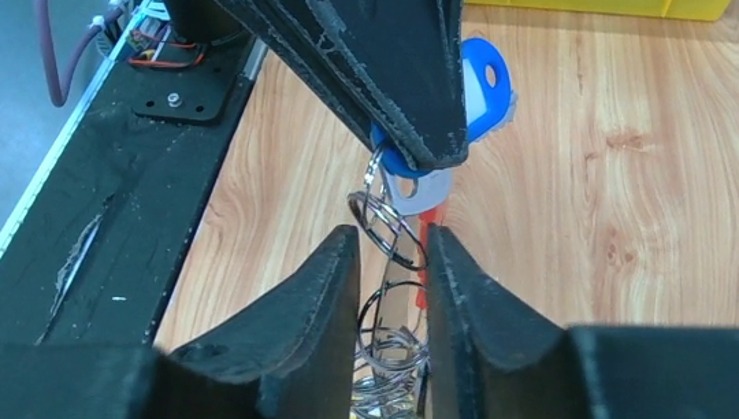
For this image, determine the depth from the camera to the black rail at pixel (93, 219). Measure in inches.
15.8 in
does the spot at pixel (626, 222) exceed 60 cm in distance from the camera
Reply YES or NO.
NO
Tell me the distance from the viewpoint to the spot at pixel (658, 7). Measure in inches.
17.7 in
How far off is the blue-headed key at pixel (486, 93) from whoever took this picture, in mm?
138 mm
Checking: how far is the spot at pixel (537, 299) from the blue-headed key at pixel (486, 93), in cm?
24.2 cm
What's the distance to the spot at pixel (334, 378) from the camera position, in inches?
4.0 in
